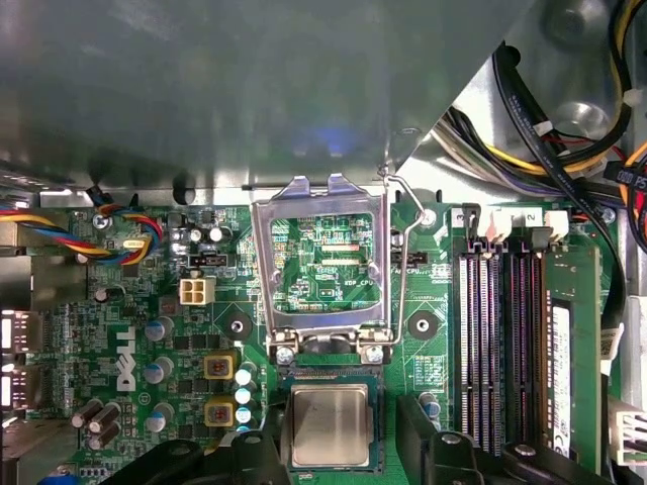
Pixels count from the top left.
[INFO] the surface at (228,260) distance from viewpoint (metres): 0.162
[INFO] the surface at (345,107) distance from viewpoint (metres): 0.079
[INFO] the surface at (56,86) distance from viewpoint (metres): 0.067
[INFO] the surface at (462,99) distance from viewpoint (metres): 0.173
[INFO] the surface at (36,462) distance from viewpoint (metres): 0.140
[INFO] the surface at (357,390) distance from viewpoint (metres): 0.157
